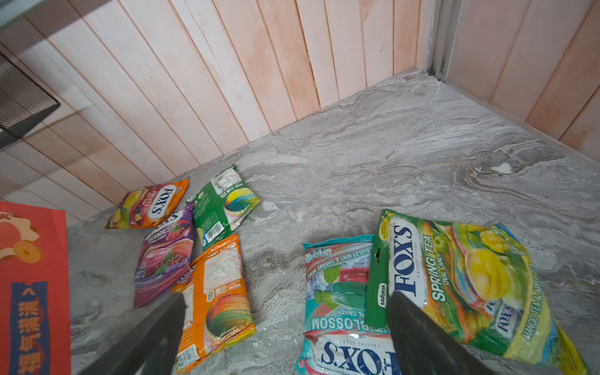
[request] If the green packet at (461, 268) were pushed toward the right edge of the photo, would it get horizontally farther from the orange packet at (217, 323)?
[reply] yes
[request] Should a stitched panorama frame go on the right or left edge to reveal more space on the side of the gripper opposite the green packet at (461, 268)?
[reply] left
[request] If they were exactly equal in size, which would fill less of the frame: the purple packet at (165, 255) or the green packet at (461, 268)?
[reply] the purple packet
[request] Is `depth(the green packet at (461, 268)) - depth(the purple packet at (165, 255))` negative or positive?
[reply] negative
